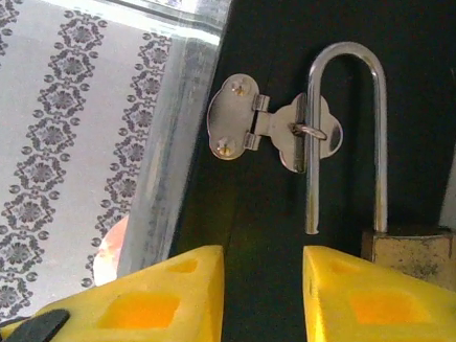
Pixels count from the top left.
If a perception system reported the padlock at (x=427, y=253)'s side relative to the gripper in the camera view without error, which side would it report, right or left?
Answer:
right
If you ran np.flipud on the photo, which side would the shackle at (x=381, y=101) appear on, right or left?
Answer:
right
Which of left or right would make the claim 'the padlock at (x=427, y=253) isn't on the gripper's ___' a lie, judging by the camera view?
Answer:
right
